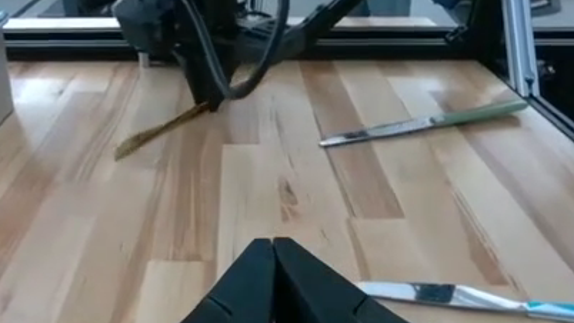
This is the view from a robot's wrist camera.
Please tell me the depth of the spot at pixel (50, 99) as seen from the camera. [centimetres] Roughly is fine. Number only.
47
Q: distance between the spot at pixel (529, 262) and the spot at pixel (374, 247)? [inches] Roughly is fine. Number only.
4
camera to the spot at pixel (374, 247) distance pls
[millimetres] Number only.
309
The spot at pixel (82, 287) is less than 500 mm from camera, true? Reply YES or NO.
YES.
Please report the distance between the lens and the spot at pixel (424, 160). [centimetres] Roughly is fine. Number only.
40
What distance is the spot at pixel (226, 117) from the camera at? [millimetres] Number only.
452
